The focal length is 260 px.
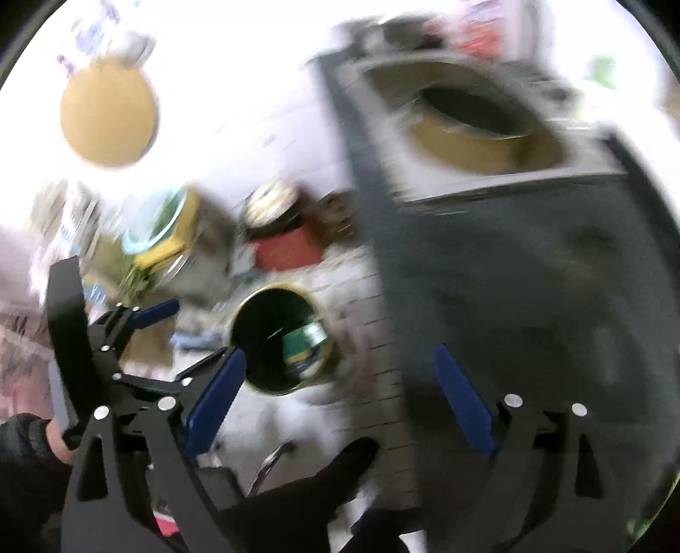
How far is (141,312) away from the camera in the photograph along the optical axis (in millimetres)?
201

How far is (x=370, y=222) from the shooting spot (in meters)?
0.273

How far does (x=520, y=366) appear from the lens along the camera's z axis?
0.182 metres

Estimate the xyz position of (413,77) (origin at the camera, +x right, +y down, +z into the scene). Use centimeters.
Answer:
(16.4, -46.3, 45.0)

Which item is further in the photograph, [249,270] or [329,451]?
[249,270]

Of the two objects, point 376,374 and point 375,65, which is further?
point 376,374

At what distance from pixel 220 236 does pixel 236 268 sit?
16.7cm

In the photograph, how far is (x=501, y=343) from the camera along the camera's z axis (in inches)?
7.69

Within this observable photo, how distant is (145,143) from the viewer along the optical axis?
0.666m

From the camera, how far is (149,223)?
74.5 cm

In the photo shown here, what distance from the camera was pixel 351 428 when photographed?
2.808ft

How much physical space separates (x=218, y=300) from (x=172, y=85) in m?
0.942

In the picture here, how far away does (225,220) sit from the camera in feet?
3.776

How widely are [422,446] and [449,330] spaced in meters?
0.103

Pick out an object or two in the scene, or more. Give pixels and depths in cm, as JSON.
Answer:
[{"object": "black bin", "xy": [255, 336], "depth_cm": 65.2}, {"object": "green trash", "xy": [304, 345], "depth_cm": 72.3}]

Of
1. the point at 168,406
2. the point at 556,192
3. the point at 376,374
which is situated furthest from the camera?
the point at 376,374

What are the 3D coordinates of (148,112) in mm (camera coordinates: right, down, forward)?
(-650, -563, 556)

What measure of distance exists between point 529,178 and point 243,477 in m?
1.327
